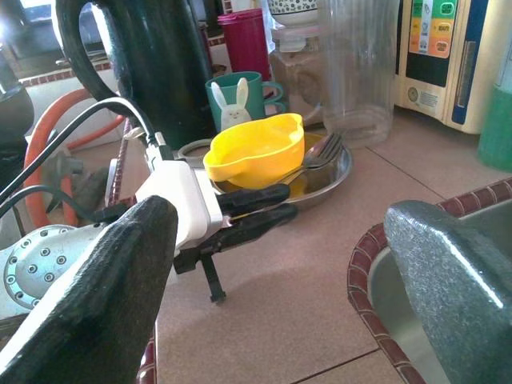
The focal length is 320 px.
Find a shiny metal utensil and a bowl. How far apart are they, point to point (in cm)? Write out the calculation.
Shiny metal utensil: at (328, 148), depth ≈ 37.0 cm
Bowl: at (237, 152), depth ≈ 37.4 cm
Difference in the image plane ≈ 10.6 cm
Depth difference = 37.4 - 37.0 = 0.4 cm
Distance = √(difference in the image plane² + depth difference²) = √(10.6² + 0.4²) = 10.6 cm
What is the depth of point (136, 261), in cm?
7.0
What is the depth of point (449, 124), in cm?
38.9
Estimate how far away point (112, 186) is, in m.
0.462
